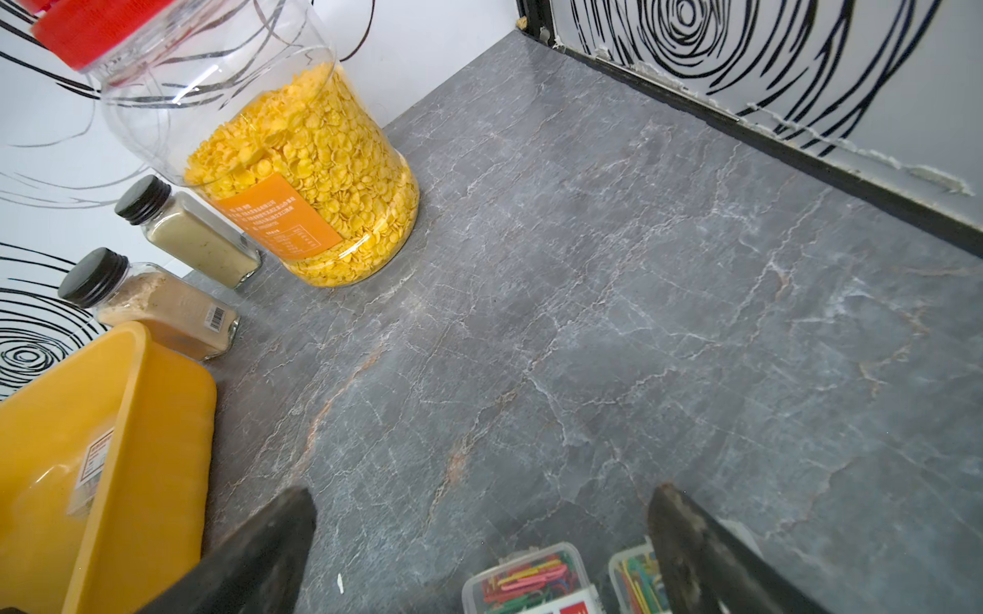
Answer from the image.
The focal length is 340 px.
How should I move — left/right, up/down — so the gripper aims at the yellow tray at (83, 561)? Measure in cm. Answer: left by 18.9 cm, then down by 8.6 cm
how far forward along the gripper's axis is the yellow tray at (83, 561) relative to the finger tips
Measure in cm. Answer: 3.1 cm
